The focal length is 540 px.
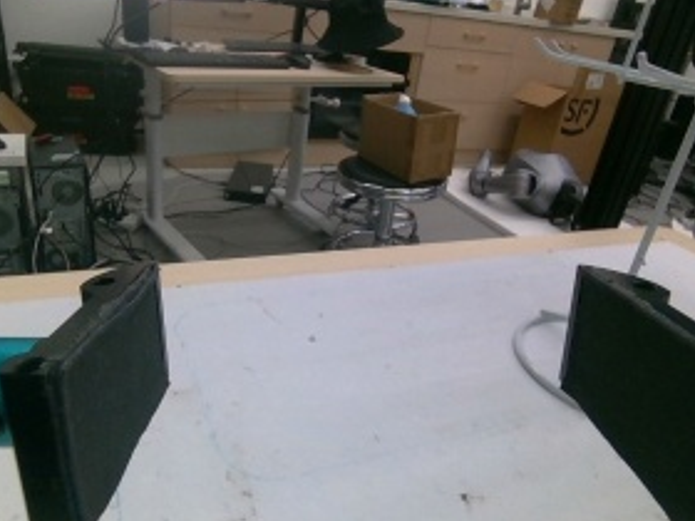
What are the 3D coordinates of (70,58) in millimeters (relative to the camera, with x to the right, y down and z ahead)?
(-1272, -930, 2398)

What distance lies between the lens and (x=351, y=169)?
153.9 centimetres

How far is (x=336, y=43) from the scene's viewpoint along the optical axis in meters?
1.687

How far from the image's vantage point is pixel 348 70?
1.710 meters

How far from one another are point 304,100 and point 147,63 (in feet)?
2.464

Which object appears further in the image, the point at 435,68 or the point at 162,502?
the point at 435,68

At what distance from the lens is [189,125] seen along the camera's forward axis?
1.896 meters

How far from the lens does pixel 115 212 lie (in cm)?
195.8

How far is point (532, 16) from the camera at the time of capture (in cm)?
316.8

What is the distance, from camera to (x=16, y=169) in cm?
137.0

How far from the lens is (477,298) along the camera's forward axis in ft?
1.611

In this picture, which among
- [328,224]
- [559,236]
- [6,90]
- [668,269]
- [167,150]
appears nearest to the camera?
[668,269]

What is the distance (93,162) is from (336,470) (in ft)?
8.473

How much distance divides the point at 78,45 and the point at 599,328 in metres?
3.046

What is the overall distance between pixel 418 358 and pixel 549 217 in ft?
7.767

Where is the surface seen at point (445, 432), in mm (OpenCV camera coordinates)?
(59, 106, 332)

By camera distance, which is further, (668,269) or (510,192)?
(510,192)

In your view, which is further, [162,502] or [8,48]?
[8,48]

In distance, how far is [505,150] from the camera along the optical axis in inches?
130.01

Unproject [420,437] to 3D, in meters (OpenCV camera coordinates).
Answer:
(0.043, 0.106, 0.325)

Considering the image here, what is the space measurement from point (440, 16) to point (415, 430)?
9.398ft

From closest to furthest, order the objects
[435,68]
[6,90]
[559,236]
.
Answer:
[559,236] → [6,90] → [435,68]

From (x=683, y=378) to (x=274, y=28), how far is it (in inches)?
104.61
